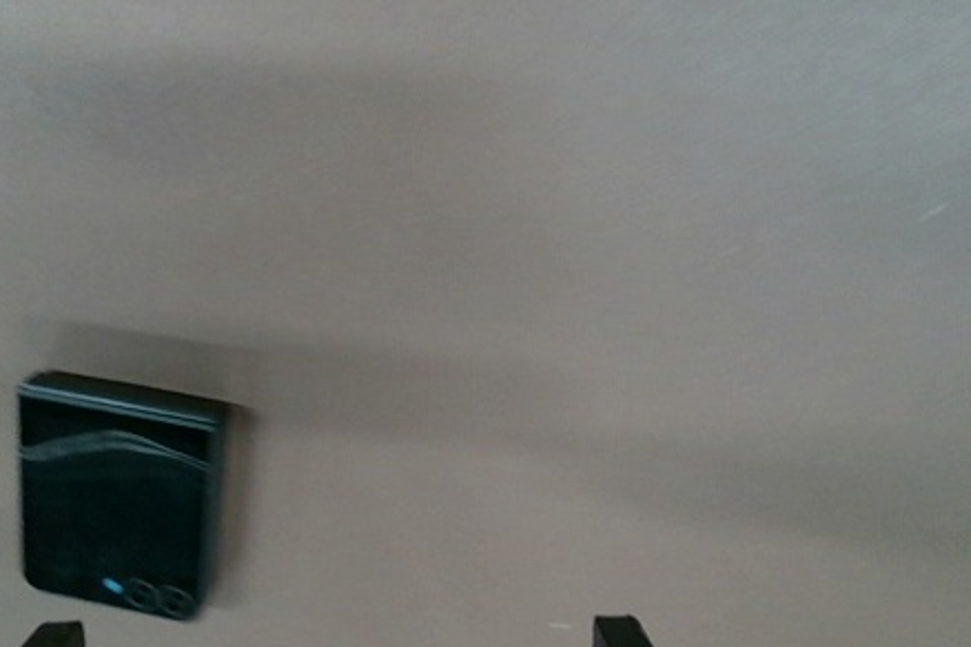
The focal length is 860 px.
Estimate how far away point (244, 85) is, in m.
0.268
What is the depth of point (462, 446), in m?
0.291
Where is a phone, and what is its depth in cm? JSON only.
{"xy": [120, 497], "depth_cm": 29.8}
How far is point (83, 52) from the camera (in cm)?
27.2
